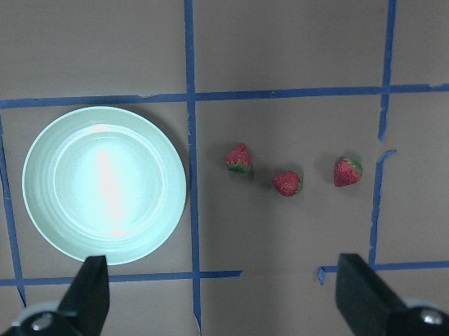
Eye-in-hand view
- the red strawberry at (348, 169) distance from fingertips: 14 inches.
